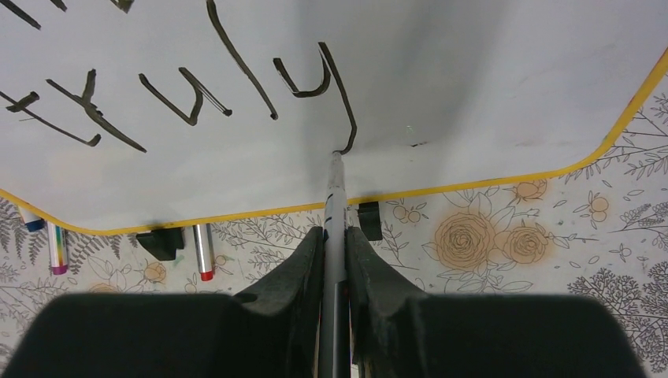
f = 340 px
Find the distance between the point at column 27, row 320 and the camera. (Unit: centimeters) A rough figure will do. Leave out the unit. 29
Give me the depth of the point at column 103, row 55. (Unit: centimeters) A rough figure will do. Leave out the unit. 13
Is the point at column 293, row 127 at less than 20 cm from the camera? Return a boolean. True
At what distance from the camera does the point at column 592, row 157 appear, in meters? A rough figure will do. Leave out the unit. 0.18
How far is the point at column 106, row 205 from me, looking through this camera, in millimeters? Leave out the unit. 215
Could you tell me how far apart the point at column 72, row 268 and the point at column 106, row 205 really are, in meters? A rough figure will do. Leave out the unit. 0.11
